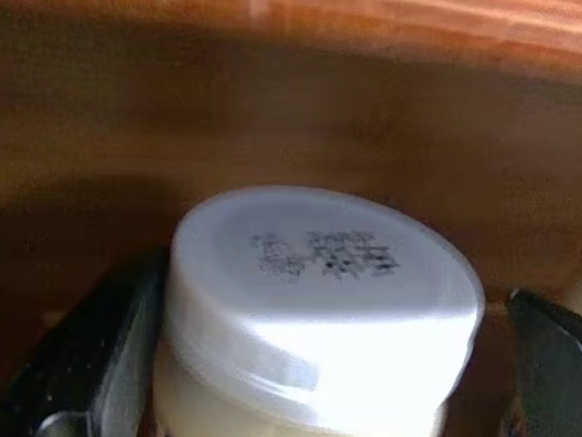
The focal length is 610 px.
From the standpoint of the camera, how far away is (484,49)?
0.071m

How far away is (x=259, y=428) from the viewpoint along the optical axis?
9.1cm

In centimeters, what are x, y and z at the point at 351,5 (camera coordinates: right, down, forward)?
(0.6, -2.3, 6.5)

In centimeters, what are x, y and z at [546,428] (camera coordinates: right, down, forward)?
(4.0, 3.3, 9.1)

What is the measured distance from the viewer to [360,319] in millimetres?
88

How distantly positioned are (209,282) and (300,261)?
0.017 metres

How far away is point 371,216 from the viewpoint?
11.6 cm

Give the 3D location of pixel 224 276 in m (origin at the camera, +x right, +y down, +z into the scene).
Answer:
(-0.010, 0.009, 0.093)

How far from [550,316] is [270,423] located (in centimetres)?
4.7

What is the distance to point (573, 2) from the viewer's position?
0.068 metres

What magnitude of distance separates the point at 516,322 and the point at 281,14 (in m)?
0.066

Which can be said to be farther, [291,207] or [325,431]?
[291,207]

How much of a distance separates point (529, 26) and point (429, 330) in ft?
0.148

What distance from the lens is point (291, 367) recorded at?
0.274 ft

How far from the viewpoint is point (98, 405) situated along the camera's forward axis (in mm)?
70

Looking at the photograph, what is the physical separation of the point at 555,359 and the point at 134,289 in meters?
0.064

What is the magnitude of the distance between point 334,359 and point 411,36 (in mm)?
44

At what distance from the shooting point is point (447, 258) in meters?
0.108

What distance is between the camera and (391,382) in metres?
0.086
